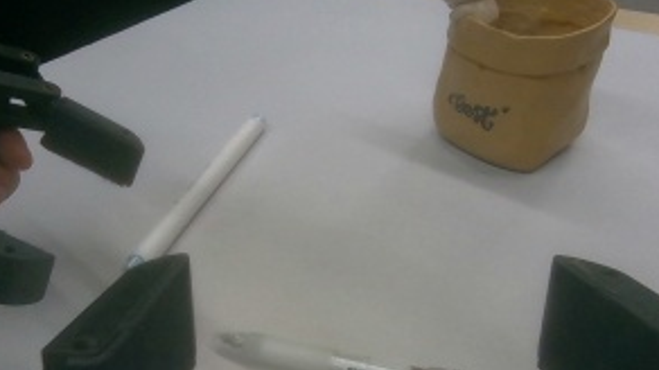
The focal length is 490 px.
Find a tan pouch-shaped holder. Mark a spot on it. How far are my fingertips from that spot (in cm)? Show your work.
Where the fingertips would meet: pixel (360, 276), depth: about 11.2 cm
Tan pouch-shaped holder: pixel (520, 62), depth: about 23.0 cm
Forward = object depth - fingertip depth = 23.0 - 11.2 = 11.8 cm
Right of the fingertips: about 8.4 cm
Down from the fingertips: about -9.4 cm
Straight-line distance = sqrt(forward^2 + right^2 + down^2) = sqrt(11.8^2 + 8.4^2 + (-9.4)^2) = 17.3 cm
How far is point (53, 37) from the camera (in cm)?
69.7
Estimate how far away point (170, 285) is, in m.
0.083
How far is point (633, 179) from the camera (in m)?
0.260
